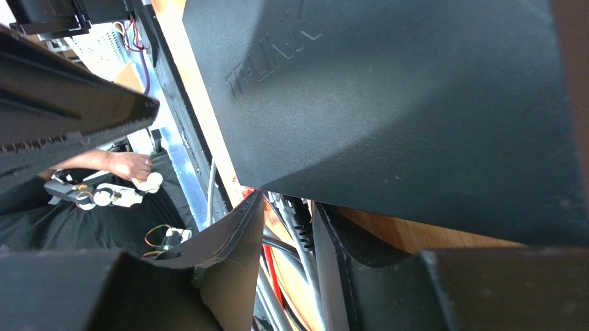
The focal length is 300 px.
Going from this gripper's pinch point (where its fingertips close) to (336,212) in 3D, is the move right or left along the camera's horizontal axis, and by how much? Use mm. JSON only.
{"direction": "right", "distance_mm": 18}

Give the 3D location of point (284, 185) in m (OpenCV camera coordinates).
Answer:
(-0.003, 0.010, 0.138)

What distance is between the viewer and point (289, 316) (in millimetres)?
291

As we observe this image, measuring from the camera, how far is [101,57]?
790 millimetres

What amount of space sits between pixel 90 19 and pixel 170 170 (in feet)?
2.017

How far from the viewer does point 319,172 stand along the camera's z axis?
108 millimetres

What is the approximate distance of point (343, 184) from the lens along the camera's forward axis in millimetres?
97

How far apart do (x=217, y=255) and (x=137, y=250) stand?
3.119ft

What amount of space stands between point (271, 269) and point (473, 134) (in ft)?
0.820

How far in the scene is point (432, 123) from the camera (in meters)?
0.063

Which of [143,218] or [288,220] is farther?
[143,218]

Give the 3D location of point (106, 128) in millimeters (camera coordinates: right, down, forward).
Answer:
(-85, -17, 135)

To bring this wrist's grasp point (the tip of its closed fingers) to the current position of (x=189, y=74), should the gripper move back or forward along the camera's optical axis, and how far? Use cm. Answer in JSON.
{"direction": "forward", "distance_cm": 16.1}

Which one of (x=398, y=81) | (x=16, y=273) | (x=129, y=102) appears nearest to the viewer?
(x=16, y=273)

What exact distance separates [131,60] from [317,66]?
3.038 ft

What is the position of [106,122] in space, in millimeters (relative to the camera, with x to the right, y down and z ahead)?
(-85, -19, 136)

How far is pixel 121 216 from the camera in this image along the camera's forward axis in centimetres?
90.4

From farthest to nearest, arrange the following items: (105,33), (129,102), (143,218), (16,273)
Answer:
(143,218)
(105,33)
(129,102)
(16,273)

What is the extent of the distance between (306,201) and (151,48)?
374 millimetres

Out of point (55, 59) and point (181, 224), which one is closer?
point (55, 59)

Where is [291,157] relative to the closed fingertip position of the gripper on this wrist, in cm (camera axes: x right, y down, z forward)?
(0.1, -2.0, -2.8)

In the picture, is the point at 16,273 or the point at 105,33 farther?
the point at 105,33

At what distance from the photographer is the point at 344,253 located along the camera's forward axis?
0.241ft

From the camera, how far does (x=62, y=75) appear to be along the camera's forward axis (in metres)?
0.132

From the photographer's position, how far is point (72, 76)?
5.30 inches

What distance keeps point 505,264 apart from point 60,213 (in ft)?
3.768

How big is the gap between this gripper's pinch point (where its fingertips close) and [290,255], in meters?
0.062
